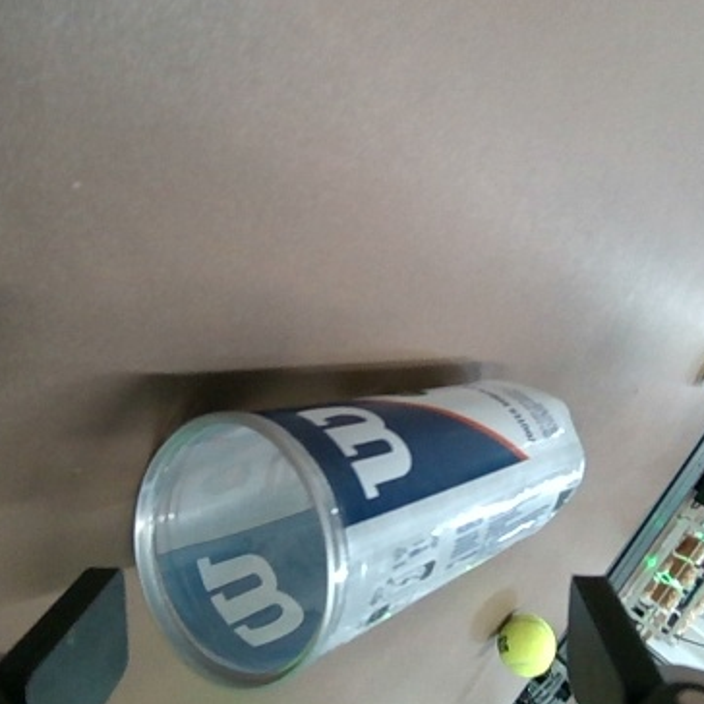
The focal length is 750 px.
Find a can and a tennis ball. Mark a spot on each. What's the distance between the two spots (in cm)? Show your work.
Can: at (293, 527), depth ~ 20.6 cm
Tennis ball: at (525, 639), depth ~ 84.3 cm
Offset in the image plane ~ 34.0 cm
Depth offset = 84.3 - 20.6 = 63.7 cm
Total distance = sqrt(offset in the image plane**2 + depth offset**2) = sqrt(34.0**2 + 63.7**2) = 72.2 cm
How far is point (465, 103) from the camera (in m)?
0.243
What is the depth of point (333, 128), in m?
0.202
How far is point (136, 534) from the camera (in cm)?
22.2
